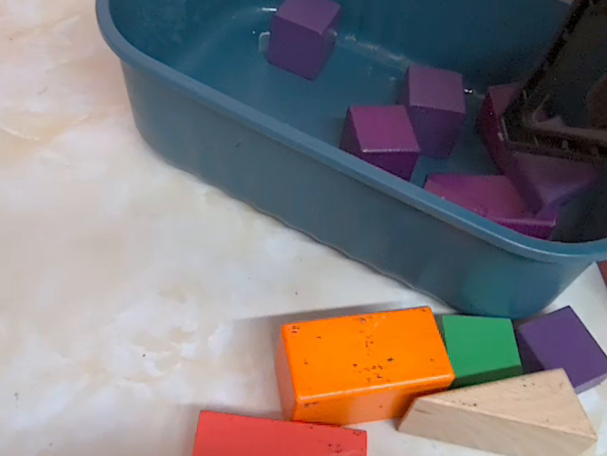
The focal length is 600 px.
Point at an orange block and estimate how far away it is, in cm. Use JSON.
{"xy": [358, 366], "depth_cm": 20.9}
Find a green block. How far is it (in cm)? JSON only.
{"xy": [483, 352], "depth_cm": 23.4}
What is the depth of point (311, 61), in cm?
32.9
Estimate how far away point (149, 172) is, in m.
0.28
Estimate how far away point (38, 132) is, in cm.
29.1
